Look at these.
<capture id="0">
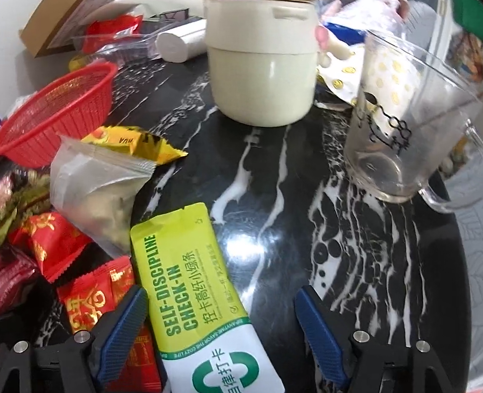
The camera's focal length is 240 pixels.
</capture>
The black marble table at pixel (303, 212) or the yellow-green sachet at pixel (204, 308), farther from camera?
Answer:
the black marble table
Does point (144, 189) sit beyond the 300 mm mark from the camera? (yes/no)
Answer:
no
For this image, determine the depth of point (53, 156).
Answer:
180 mm
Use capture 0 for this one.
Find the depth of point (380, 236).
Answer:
141 mm
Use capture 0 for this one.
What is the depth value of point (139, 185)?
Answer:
132 mm
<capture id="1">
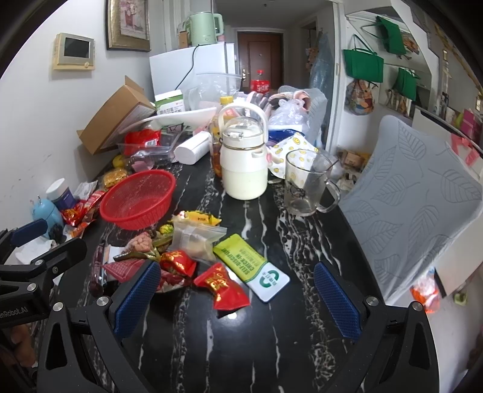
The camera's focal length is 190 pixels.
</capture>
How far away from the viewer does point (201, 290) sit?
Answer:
249 mm
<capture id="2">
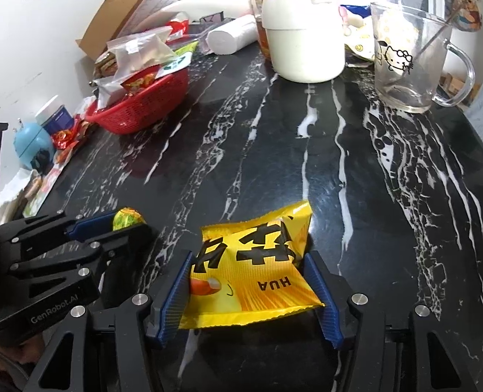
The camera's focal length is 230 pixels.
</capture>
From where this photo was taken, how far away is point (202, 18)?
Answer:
473 mm
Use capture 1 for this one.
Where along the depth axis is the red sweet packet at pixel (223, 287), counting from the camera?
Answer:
228 mm
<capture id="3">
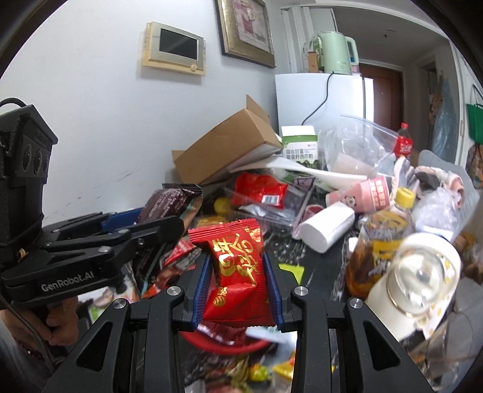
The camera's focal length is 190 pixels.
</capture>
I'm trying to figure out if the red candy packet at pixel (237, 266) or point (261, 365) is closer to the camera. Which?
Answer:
the red candy packet at pixel (237, 266)
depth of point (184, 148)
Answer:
541 mm
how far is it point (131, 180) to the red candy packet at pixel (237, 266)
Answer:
426 mm
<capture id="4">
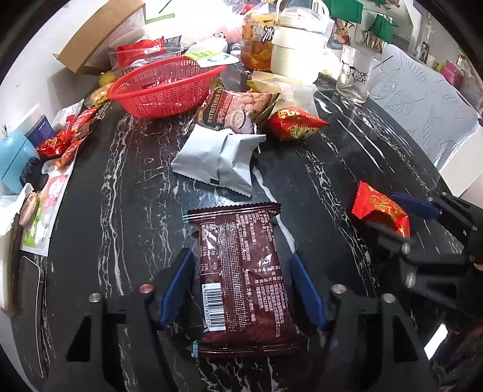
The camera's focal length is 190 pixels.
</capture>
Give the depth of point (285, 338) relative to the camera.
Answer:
76 mm
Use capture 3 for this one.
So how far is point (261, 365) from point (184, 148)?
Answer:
569 mm
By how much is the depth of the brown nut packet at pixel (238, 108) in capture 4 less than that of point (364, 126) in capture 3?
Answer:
234 mm
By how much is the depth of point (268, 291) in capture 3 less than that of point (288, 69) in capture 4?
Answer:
171 mm
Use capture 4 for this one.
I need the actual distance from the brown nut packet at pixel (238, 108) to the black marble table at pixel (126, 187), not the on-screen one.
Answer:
131 mm
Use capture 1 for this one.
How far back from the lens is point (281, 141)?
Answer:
502 mm
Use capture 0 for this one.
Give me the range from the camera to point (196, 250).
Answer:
126 mm
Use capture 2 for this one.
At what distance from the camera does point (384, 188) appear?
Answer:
139 mm
